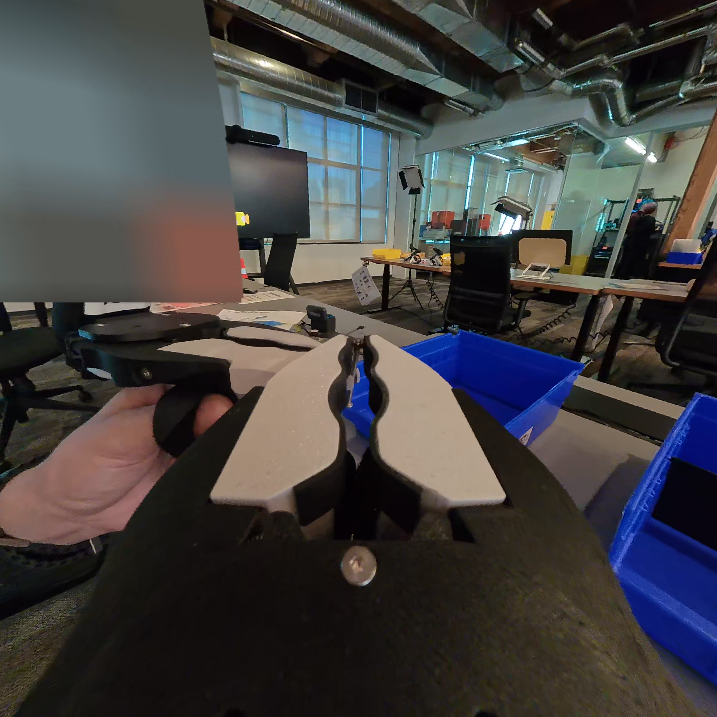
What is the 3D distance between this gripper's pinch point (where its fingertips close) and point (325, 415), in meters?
0.065

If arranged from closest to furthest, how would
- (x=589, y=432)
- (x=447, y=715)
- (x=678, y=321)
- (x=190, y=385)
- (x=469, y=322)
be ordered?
(x=447, y=715) → (x=190, y=385) → (x=589, y=432) → (x=678, y=321) → (x=469, y=322)

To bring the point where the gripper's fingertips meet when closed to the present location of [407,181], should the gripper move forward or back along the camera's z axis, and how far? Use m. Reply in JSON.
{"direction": "forward", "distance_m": 3.578}

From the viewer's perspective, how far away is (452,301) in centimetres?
237.7

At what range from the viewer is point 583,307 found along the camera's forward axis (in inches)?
177.30

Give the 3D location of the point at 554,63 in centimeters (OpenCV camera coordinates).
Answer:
(234.3, -352.0, 359.1)

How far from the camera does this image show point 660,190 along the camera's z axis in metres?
4.792

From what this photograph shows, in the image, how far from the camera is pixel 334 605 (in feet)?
0.148

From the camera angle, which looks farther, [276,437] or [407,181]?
[407,181]

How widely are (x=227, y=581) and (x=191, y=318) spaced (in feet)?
0.592

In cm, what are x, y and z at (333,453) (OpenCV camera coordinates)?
(-0.6, 2.3, 7.3)

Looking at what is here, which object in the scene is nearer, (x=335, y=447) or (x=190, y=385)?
(x=335, y=447)

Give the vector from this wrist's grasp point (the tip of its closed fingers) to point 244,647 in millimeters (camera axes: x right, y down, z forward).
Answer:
(-15, 48, -103)

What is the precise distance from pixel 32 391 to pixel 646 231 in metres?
7.209

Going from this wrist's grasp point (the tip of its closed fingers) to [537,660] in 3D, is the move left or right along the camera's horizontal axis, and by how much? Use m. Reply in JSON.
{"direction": "right", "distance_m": 0.024}

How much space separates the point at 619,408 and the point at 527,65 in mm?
5022

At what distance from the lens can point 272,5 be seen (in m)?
2.529

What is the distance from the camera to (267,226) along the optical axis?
357.5 centimetres

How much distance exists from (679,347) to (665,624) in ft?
6.836

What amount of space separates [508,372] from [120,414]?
1.757ft

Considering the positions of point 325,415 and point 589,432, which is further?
point 589,432

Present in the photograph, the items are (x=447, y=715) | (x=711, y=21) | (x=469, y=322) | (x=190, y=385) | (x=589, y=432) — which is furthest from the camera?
(x=711, y=21)

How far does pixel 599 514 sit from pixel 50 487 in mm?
465

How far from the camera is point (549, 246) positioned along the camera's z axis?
231.2 cm

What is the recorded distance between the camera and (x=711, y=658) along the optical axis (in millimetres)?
189

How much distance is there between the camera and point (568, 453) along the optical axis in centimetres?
41.6

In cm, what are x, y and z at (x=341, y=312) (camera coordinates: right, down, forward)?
(-7.2, -19.4, 125.5)
